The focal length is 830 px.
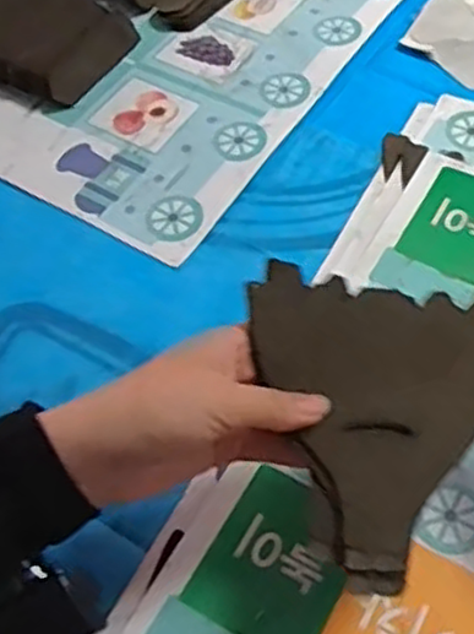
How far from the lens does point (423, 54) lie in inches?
25.89

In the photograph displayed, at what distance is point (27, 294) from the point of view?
550 mm

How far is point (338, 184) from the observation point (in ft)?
1.943

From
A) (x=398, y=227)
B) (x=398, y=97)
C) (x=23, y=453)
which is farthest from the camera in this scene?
(x=398, y=97)

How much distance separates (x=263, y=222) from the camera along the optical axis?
1.895 feet

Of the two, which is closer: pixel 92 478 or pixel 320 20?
pixel 92 478

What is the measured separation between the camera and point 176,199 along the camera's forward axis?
1.937 ft

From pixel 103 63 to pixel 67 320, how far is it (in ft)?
0.790

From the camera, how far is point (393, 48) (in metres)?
0.662

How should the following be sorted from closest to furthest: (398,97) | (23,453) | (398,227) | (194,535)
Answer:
(23,453) < (194,535) < (398,227) < (398,97)

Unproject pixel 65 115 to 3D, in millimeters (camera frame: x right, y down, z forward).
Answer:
(-130, -154, 639)

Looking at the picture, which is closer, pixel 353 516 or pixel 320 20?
pixel 353 516

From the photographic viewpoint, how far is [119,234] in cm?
57.5

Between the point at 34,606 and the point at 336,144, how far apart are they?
0.385 meters

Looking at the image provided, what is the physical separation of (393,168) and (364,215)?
0.047 metres

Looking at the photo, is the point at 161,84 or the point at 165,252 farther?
the point at 161,84

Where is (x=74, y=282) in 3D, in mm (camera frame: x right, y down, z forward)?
(-107, -23, 558)

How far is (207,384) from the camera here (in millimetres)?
381

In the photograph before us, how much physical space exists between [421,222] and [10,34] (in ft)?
1.151

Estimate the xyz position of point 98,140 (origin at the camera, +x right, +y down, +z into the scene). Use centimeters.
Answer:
(-10.3, -13.3, 62.6)

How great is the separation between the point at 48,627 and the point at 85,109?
40.2 cm

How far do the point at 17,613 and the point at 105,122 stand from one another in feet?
1.255

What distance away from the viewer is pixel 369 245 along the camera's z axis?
0.552m
